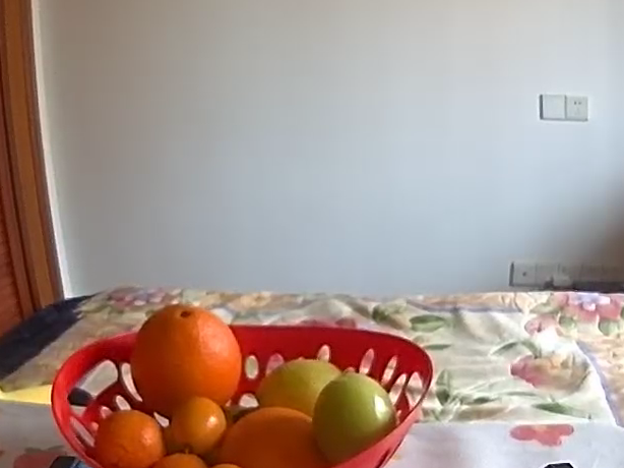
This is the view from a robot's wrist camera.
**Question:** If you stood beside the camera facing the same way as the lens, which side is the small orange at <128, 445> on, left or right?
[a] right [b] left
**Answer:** [b] left

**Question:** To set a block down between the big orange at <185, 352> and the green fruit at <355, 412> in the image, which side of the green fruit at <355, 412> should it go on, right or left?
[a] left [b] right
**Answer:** [a] left

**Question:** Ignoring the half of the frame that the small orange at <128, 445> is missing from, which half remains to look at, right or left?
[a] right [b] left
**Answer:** [b] left

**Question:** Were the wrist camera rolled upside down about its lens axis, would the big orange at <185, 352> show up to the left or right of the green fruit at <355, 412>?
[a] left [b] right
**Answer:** [b] right

